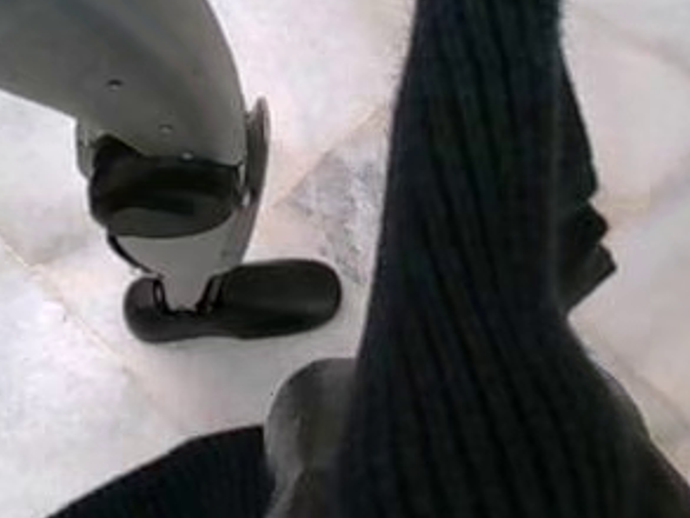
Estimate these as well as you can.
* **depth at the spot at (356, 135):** 83.5 centimetres
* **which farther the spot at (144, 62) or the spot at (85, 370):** the spot at (85, 370)
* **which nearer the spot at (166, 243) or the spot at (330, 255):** the spot at (166, 243)
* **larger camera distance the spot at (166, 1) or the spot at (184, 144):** the spot at (184, 144)
